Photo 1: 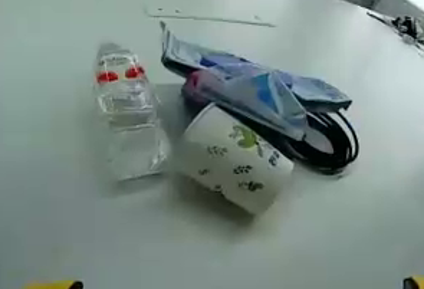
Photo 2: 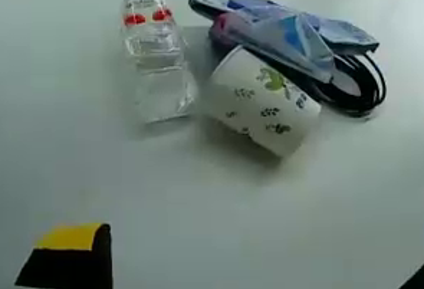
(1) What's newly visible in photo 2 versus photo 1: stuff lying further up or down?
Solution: down
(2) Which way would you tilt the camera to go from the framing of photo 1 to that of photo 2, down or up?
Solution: down
